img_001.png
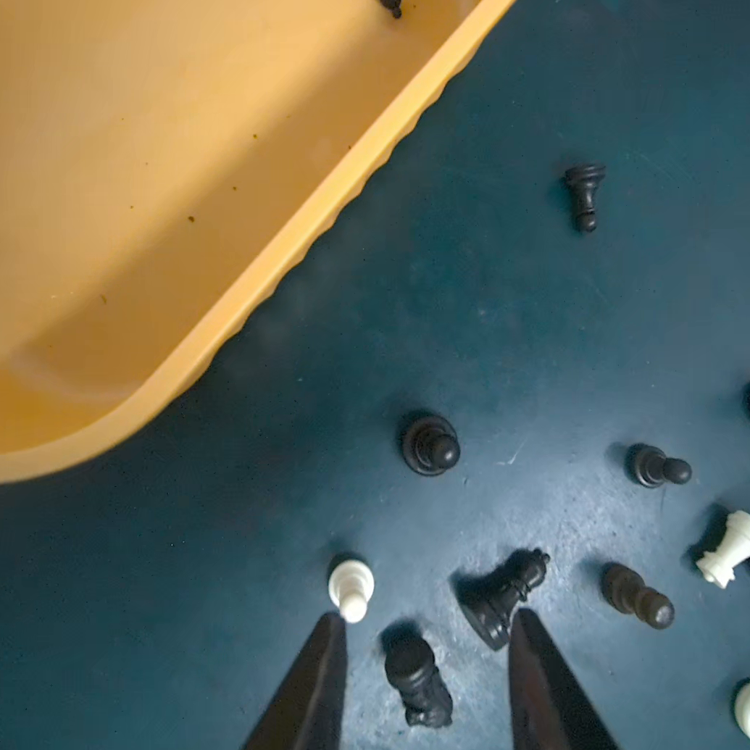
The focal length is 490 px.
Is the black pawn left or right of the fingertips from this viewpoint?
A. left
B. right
B
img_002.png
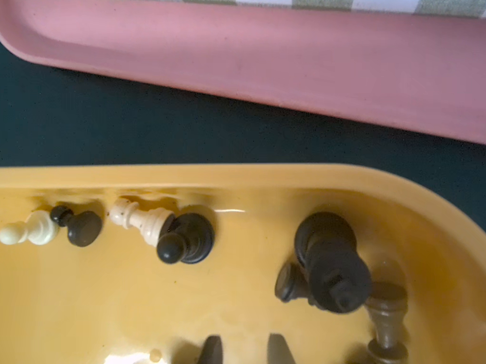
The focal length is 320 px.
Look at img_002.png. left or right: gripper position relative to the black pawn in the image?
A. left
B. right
B
